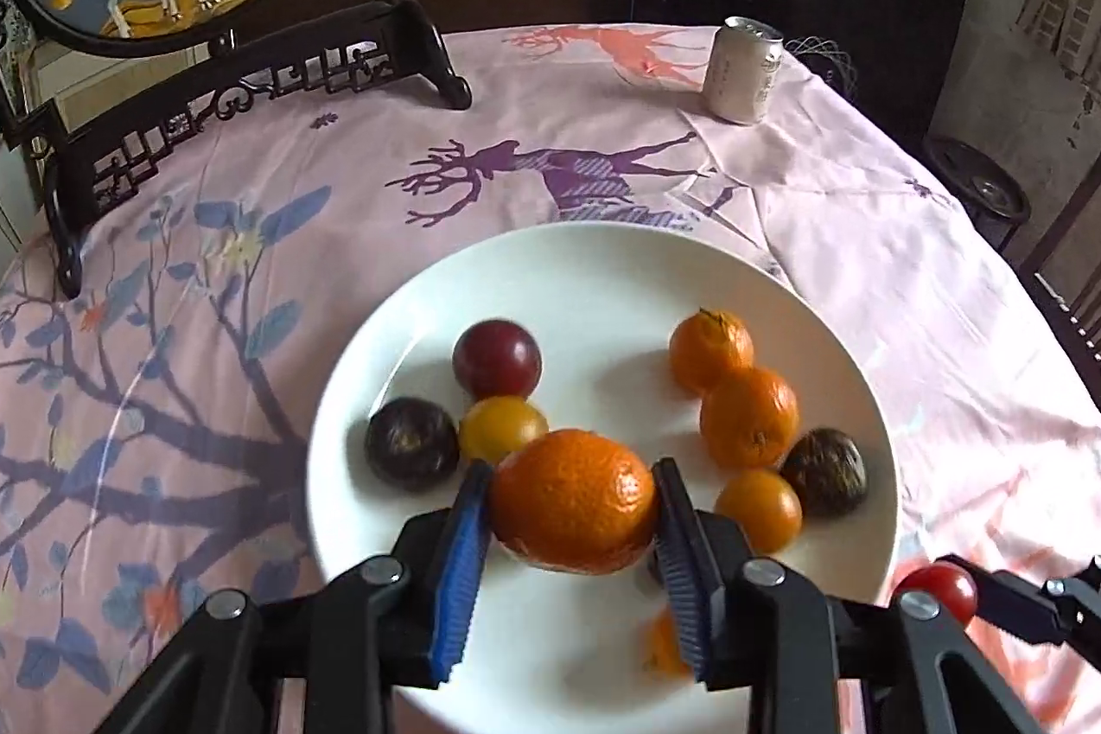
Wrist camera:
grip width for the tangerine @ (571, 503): 0.035 m.
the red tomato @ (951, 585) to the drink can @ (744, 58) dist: 0.415 m.
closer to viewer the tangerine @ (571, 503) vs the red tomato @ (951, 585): The tangerine.
